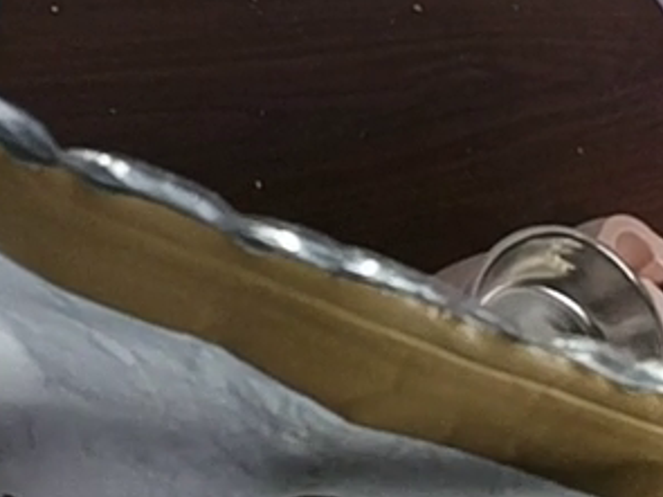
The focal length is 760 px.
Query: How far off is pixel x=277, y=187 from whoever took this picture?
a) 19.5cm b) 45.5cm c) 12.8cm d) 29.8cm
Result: b)
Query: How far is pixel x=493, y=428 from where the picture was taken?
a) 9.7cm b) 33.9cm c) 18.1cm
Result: a)
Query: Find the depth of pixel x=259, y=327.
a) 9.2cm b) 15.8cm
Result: a)
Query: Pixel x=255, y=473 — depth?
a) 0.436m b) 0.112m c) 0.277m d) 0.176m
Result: b)
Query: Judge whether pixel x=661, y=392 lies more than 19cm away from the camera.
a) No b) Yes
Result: a)
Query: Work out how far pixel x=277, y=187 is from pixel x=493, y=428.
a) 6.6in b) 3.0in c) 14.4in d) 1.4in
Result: c)
